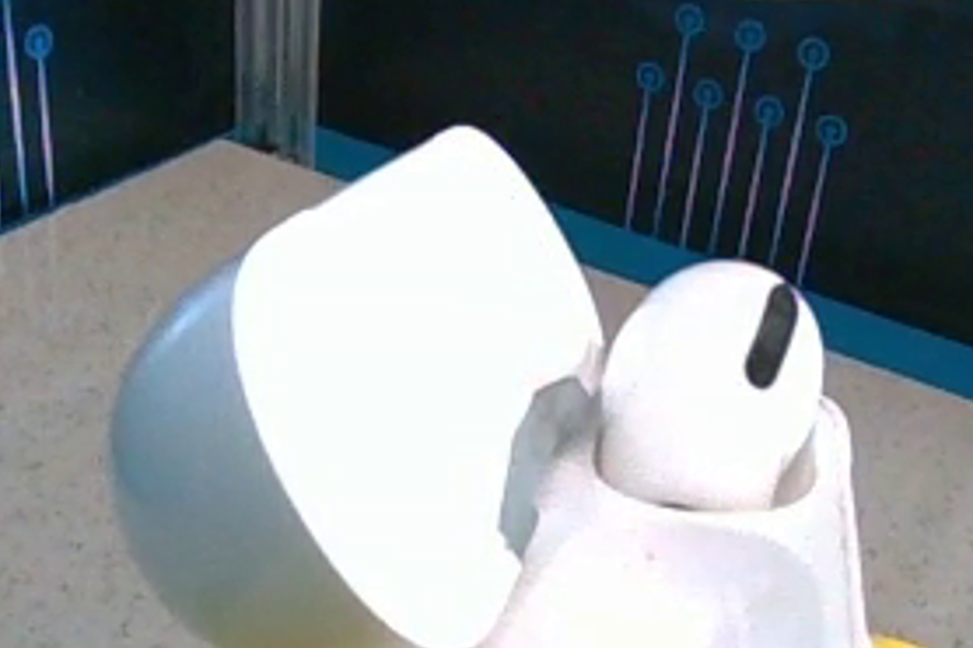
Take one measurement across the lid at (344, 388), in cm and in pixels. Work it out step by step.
True span ≈ 2.1 cm
Endpoints: (260, 240), (484, 632)
Span in the image = sqrt((484 - 260)^2 + (632 - 240)^2) = 451 px
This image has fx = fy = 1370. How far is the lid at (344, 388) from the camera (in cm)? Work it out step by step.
Distance from the camera = focal length * true span / span in the image = 1370 * 2.1 / 451 = 6.4 cm
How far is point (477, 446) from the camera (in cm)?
7.4
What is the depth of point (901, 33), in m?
0.700
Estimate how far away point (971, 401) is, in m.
0.674
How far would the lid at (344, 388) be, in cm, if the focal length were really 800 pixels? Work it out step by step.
Distance from the camera = focal length * true span / span in the image = 800 * 2.1 / 451 = 3.7 cm
